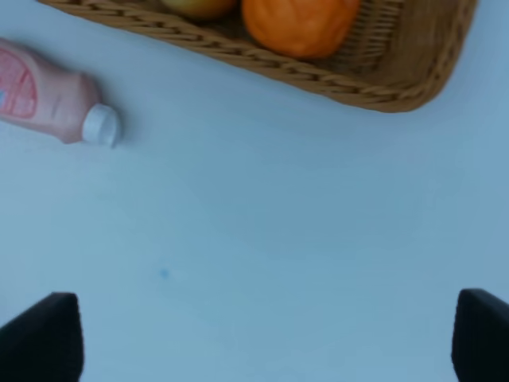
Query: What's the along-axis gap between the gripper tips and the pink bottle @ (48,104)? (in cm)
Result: 22.9 centimetres.
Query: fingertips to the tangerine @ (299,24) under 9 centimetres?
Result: No.
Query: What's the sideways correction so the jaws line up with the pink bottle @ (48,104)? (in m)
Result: Left: 0.143 metres.
